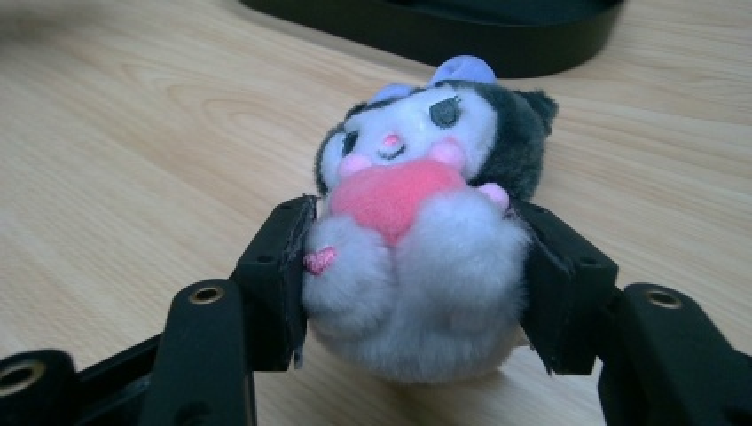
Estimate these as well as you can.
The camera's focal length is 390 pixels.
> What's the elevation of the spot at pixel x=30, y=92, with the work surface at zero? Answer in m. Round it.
0.00 meters.
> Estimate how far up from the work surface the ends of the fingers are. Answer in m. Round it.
0.03 meters.
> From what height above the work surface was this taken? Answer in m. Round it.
0.12 meters.
